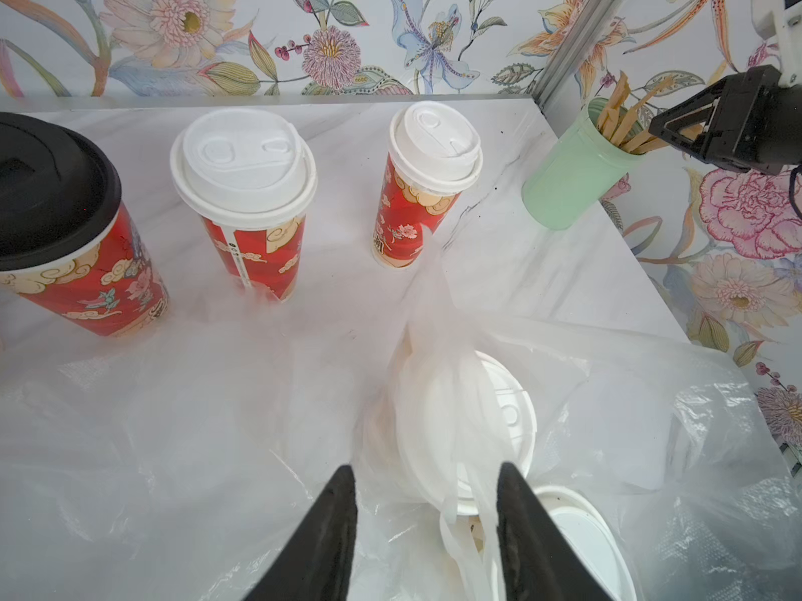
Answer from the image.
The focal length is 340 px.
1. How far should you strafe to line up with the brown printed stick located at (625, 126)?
9 in to the right.
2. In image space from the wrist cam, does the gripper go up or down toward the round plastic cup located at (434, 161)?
Up.
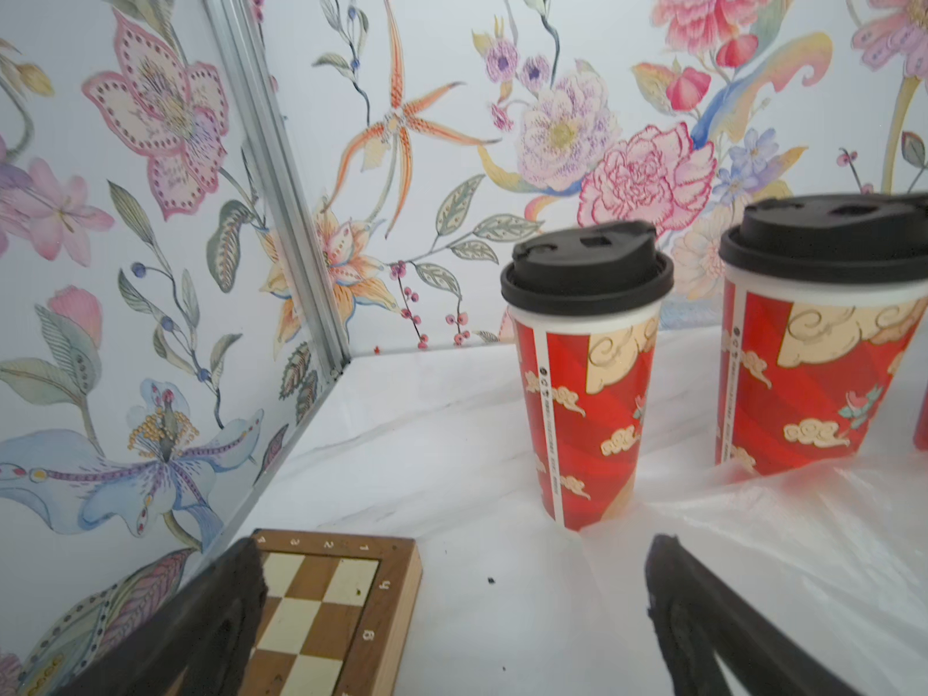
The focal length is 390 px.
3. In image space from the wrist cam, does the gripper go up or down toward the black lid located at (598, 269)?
Up.
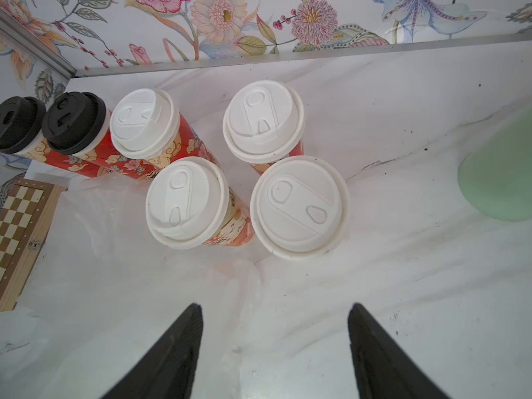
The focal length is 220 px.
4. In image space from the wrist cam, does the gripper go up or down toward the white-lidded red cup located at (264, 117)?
Up.
